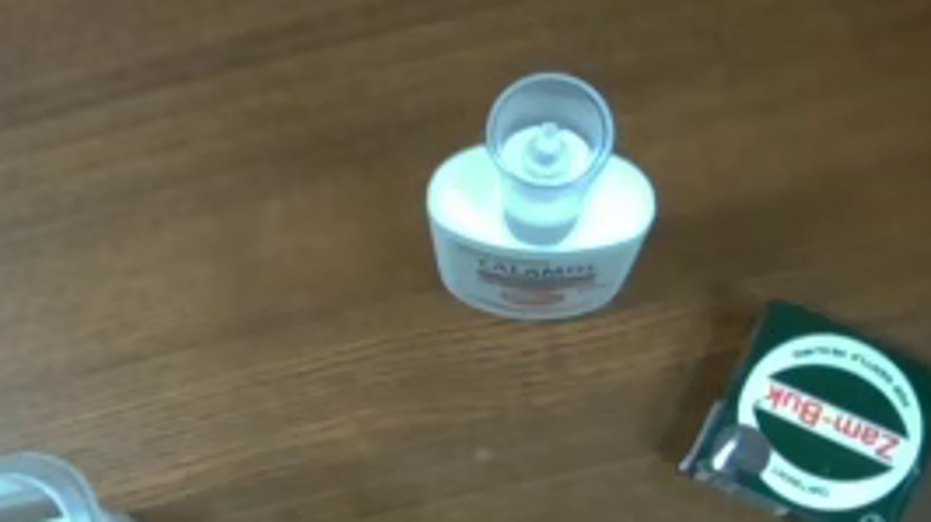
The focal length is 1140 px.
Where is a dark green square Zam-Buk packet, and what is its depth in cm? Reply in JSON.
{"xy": [817, 439], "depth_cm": 35.9}
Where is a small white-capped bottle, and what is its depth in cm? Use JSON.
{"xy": [537, 201], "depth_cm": 28.9}
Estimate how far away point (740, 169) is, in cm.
40.7
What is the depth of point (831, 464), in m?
0.357
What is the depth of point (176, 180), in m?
0.424
